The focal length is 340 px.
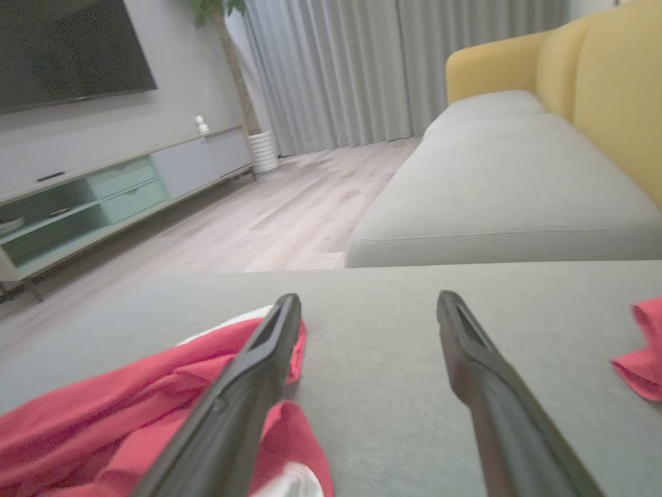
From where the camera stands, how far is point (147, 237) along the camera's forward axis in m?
2.42

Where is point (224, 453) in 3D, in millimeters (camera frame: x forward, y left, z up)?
(59, 19, -37)

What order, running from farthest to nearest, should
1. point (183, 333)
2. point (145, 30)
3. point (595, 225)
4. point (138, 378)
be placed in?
1. point (145, 30)
2. point (595, 225)
3. point (183, 333)
4. point (138, 378)

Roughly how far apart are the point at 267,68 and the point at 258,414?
4.52 metres

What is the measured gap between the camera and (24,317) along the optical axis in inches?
65.05

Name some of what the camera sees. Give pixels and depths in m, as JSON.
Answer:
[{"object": "wall-mounted television", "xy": [38, 52], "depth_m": 2.089}, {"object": "low cabinet", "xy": [94, 201], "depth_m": 2.070}]

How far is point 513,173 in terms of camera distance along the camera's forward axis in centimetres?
70.5

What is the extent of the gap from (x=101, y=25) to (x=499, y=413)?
10.445 feet

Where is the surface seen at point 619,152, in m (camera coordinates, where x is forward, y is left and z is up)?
(0.754, -0.688, 0.234)

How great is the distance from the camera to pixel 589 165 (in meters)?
0.68

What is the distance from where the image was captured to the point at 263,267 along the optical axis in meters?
1.48

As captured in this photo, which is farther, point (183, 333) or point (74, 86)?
point (74, 86)

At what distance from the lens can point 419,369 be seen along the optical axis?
0.26m

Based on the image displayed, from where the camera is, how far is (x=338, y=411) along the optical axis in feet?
0.81

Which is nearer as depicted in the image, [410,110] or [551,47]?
[551,47]

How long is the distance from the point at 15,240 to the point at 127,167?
72.0cm

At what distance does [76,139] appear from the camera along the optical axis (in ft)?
7.67

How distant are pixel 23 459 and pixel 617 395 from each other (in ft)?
1.31
